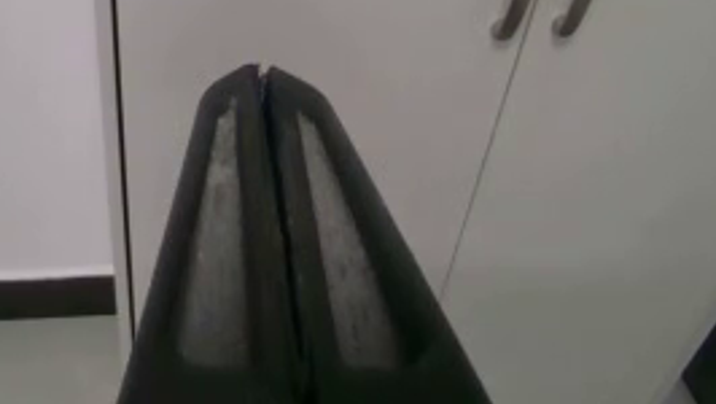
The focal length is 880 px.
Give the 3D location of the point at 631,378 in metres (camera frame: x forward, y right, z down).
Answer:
(0.883, 0.241, 0.158)

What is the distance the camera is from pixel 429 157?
608 millimetres

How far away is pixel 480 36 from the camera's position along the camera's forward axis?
21.23 inches

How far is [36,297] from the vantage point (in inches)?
40.36

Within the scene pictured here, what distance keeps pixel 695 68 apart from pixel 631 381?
381 mm

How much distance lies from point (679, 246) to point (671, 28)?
225 mm

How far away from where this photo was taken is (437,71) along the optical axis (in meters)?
0.55

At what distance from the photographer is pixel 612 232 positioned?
27.93 inches

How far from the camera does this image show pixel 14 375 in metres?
0.99

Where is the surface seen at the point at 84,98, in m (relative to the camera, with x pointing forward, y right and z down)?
(0.833, -0.267, -0.101)

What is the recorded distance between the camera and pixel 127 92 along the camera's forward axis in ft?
1.62

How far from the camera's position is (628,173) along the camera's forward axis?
66.2cm

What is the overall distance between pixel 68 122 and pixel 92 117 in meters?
0.03

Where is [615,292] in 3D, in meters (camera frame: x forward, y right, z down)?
(0.770, 0.199, 0.070)

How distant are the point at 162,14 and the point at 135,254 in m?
0.20

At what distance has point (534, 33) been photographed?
55.0cm
